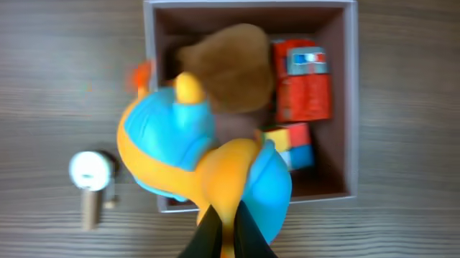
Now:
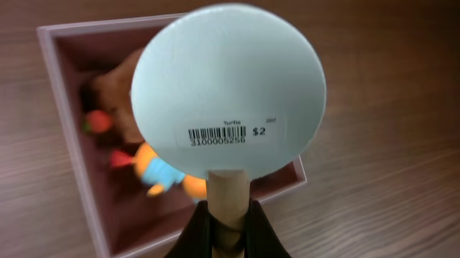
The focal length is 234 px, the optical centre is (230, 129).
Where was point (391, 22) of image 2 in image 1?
out of view
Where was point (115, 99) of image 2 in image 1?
[194, 73]
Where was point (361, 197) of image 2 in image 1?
[410, 220]
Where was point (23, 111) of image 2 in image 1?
[120, 62]
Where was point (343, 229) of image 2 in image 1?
[378, 243]
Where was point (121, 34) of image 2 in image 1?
[212, 9]
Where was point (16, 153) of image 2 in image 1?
[111, 97]
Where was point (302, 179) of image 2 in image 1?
[351, 193]
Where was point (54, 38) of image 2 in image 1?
[155, 9]
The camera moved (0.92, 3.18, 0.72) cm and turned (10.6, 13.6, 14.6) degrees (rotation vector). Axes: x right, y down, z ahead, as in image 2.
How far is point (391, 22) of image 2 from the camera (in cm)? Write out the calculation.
Same point in image 1: out of view, so can't triangulate
Depth ~ 45.3 cm
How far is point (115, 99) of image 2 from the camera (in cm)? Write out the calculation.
Same point in image 1: (194, 73)
Lens distortion: small
Without the rotation = (194, 73) rotated by (-10.6, -13.6, -14.6) degrees = (127, 133)
Disparity in y = 133 - 99 = 34 px
Pixels from centre = 133 - 129 = 4 px
Depth = (focal length * move down - pixels from centre * move ahead) / disparity = (234 * 3.18 - 4 * 0.72) / 34 = (744.12 - 2.88) / 34 = 741.24 / 34 = 21.8 cm
